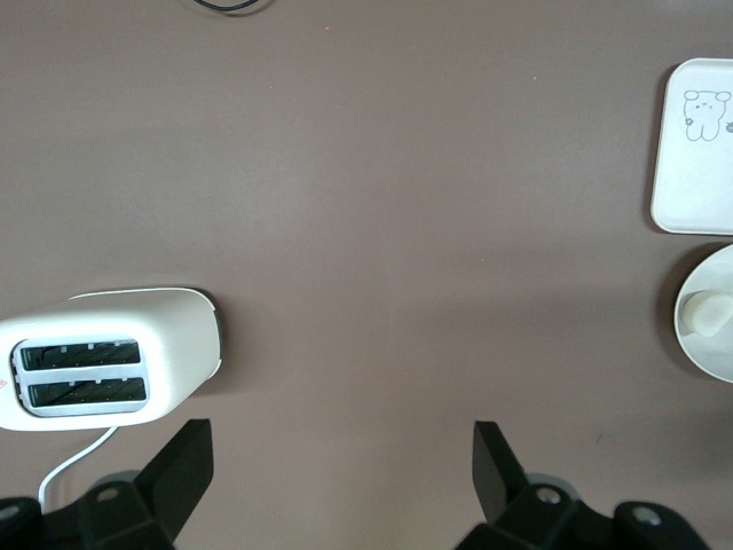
- Depth-wise, the spot at [179, 468] or the spot at [529, 303]: which comes first?
- The spot at [179, 468].
- Looking at this photo, what's the depth of the spot at [249, 515], in centimeters?
- 66.4 centimeters.
- Is the spot at [10, 218] at less than 100 centimeters from the camera?
- Yes.
- Tell me the distance between the camera and the spot at [335, 193]. Measure in centimeters.
- 59.9 centimeters.
- How far is the spot at [225, 321] from me, looking through this camera, in centimeters?
- 62.5 centimeters.
